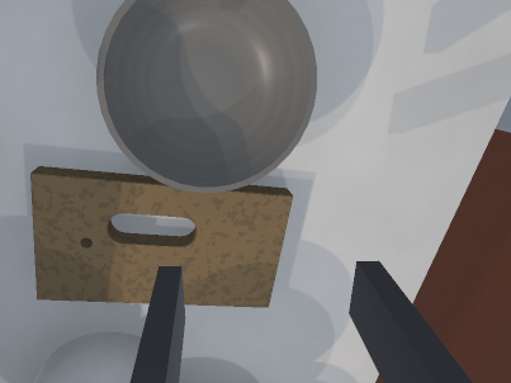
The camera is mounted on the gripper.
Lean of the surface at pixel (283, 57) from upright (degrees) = 36
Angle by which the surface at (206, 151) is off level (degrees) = 42
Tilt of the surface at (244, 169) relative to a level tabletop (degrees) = 69
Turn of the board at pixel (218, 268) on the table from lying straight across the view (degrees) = 10
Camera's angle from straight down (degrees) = 25
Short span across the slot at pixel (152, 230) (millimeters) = 18
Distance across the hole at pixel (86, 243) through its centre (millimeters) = 6
